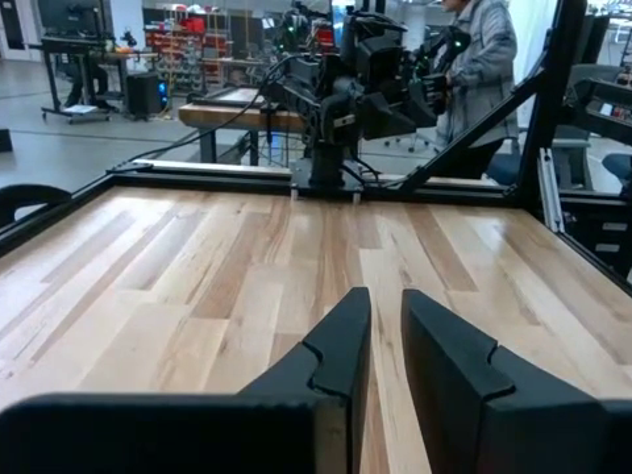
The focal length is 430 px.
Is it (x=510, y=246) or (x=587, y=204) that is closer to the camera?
(x=510, y=246)

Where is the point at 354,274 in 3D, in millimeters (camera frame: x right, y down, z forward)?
(46, 44, 499)

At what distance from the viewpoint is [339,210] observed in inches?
27.93

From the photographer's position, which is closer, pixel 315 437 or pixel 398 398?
pixel 315 437

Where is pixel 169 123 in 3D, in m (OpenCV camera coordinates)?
(-1.705, -1.332, 5.141)

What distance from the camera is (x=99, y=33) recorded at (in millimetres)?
4554

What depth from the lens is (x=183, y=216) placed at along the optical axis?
65.6cm

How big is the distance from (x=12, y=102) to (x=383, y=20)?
5.988 meters

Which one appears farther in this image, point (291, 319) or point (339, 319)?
point (291, 319)

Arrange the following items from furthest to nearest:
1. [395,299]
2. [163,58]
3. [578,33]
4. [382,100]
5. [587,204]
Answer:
[163,58] → [587,204] → [578,33] → [382,100] → [395,299]

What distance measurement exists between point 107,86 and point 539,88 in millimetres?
5357

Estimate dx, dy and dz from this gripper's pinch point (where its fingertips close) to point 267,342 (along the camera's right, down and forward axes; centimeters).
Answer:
(-6.0, 7.2, 26.8)

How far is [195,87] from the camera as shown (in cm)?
467.7

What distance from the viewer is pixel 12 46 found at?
5279 millimetres

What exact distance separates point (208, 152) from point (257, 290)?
6.183 ft

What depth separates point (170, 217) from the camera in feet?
2.125

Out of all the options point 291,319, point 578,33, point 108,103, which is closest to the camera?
point 291,319

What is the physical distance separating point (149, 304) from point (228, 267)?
102mm

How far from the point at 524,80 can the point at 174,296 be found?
0.670 meters

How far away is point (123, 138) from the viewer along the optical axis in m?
4.738

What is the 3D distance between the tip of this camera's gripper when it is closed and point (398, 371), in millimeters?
257

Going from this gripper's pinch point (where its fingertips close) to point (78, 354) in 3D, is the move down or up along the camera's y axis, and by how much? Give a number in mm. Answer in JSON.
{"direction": "down", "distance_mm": 75}

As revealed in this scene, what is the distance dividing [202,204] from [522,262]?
489 mm

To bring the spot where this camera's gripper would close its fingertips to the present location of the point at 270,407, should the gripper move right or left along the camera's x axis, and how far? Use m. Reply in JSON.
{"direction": "left", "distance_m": 0.023}

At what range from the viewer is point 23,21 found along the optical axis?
5165 mm

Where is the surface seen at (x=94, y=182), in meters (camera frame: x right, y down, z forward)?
(-0.371, -0.092, 0.746)

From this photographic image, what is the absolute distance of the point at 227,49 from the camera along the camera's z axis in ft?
14.729
